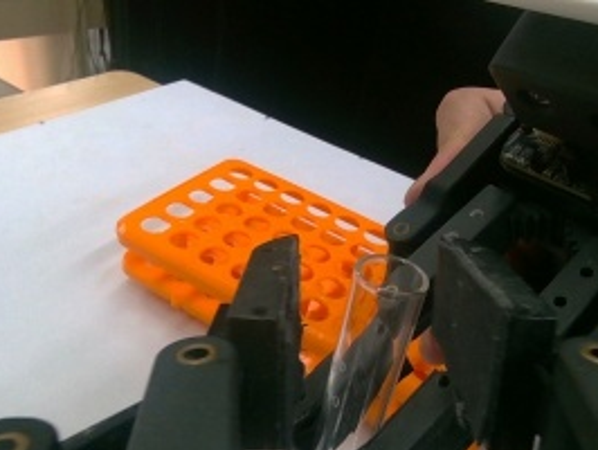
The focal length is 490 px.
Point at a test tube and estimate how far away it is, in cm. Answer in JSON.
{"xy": [390, 282], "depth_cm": 9.1}
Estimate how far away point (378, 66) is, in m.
1.075
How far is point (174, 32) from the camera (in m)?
1.304
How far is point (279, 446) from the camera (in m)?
0.081
